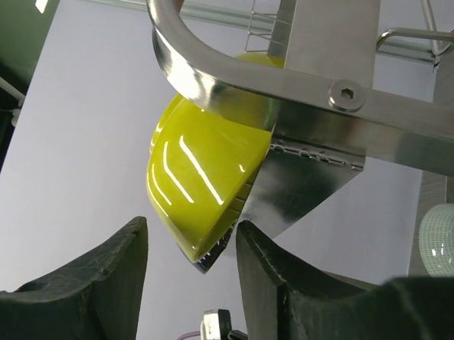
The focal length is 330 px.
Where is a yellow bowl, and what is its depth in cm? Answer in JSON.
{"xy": [207, 149], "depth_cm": 12.2}
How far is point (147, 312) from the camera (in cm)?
72.0
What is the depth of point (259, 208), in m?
0.151
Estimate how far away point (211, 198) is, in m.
0.125
